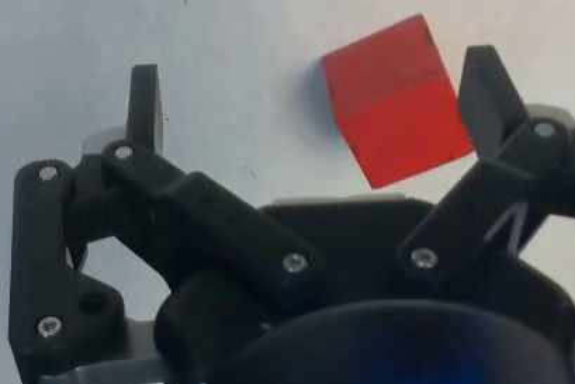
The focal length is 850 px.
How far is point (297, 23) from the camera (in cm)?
39.6
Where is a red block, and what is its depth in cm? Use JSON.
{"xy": [391, 94], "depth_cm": 36.2}
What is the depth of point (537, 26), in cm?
39.5
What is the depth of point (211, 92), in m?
0.423
